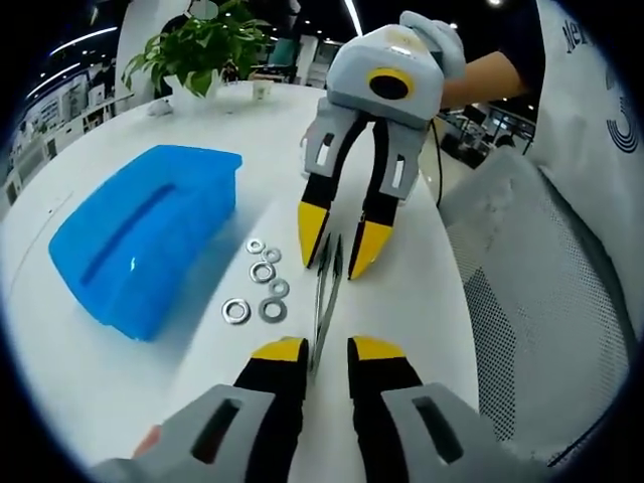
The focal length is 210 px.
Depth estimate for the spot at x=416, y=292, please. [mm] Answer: 170 millimeters
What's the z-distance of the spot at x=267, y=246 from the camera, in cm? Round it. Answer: 17 centimeters
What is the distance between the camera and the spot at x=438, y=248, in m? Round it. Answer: 0.22 meters
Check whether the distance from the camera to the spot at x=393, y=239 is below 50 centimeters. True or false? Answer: True
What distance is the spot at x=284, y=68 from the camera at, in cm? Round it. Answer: 125 centimeters
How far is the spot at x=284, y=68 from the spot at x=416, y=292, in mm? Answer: 1837 millimeters
